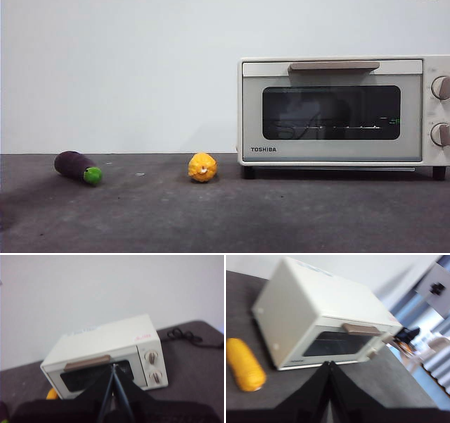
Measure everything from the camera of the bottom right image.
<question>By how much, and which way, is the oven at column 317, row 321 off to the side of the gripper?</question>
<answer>1.0 inches to the left</answer>
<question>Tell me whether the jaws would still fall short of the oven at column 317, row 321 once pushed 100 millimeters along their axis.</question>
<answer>yes</answer>
